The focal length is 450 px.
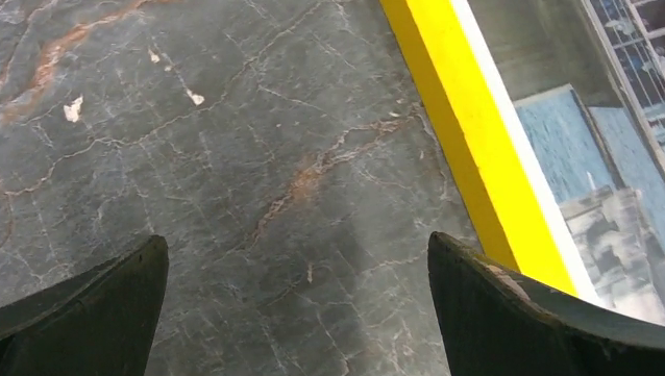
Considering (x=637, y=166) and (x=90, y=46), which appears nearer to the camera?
(x=90, y=46)

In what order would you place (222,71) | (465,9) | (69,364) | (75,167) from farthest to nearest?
1. (465,9)
2. (222,71)
3. (75,167)
4. (69,364)

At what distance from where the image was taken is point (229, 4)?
0.19m

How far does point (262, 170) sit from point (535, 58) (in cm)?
13.6

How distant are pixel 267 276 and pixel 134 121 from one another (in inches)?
3.19

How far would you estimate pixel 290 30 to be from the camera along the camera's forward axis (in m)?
0.20

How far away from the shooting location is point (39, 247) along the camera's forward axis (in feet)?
0.52

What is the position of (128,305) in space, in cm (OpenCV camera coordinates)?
(-5.2, 3.0, 11.1)

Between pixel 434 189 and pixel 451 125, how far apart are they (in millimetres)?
28

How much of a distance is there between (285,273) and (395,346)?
53 mm

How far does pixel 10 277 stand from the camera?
0.502 feet

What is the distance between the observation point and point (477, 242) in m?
0.20

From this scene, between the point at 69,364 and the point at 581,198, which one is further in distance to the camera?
the point at 581,198

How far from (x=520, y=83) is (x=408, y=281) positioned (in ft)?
0.34

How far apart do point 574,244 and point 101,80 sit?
0.21 meters

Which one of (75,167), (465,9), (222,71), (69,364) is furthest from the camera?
(465,9)

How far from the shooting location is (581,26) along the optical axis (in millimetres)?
223

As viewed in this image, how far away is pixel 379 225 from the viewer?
18.9 cm

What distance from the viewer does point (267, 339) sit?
0.557 feet

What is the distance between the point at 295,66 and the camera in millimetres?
195

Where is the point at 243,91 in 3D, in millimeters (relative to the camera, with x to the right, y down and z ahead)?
(-38, -41, 187)

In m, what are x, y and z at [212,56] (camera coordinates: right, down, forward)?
(-0.051, -0.055, 0.187)

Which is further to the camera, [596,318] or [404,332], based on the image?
[404,332]
